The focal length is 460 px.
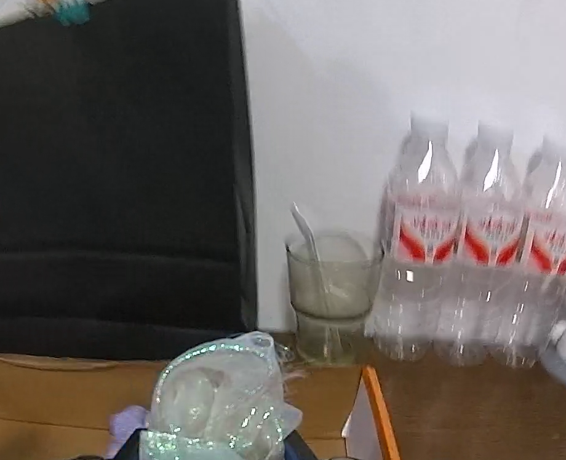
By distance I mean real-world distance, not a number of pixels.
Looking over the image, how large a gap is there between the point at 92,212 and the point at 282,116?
186mm

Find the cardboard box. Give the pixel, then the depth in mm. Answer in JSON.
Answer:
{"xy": [67, 381], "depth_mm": 298}

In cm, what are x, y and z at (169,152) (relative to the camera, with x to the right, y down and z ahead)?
(-7.5, -5.5, 30.5)

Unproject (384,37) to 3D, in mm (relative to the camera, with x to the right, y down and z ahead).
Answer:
(92, -173, 374)

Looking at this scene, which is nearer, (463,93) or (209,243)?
(209,243)

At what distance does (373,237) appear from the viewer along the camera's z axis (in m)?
0.441

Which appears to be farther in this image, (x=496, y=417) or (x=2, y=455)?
(x=496, y=417)

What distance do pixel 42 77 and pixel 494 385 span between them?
18.47 inches

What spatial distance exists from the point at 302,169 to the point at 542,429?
32.0 cm

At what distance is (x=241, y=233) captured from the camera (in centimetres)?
32.1

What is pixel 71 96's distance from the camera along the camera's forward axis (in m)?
0.301

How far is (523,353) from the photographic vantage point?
42.4cm

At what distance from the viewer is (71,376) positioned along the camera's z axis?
0.297 metres

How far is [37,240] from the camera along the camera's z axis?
1.105ft

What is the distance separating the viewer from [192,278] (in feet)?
1.097

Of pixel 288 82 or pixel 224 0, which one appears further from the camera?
pixel 288 82

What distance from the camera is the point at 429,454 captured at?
308mm

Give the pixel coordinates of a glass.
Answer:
(329, 289)

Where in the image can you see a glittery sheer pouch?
[221, 412]

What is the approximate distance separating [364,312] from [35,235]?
0.944ft
